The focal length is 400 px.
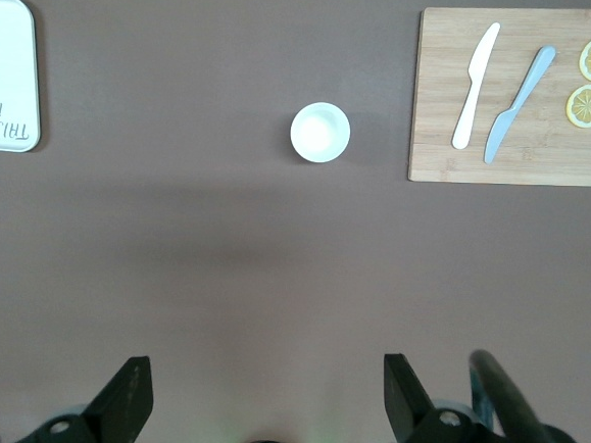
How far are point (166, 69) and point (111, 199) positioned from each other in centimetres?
21.9

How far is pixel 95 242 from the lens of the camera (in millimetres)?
636

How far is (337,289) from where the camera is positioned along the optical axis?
639 mm

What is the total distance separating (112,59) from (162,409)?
58.8cm

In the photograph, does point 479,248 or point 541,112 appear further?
point 479,248

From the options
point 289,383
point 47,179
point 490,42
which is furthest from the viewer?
point 289,383

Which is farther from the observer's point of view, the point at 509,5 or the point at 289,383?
the point at 289,383

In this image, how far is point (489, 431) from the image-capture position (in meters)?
0.11

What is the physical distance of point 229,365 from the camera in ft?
2.22

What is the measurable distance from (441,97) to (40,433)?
57.8 centimetres

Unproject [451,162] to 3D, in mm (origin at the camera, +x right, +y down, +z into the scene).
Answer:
(228, -86, 576)

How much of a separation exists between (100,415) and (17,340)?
726 millimetres

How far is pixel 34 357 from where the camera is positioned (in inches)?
27.02

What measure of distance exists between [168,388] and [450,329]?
492 mm

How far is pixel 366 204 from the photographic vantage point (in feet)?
2.00

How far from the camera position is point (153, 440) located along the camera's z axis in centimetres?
71.5

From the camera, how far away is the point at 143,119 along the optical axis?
591 mm

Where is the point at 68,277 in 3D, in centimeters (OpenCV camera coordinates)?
(-37.7, 9.3, 65.1)

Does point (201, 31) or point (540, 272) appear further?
point (540, 272)

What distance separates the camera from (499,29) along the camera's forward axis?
0.53 meters

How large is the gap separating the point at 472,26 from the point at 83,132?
23.06 inches

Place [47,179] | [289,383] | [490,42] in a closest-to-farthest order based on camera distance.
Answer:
[490,42] < [47,179] < [289,383]

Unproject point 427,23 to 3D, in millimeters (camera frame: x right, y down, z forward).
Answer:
(181, -272, 538)
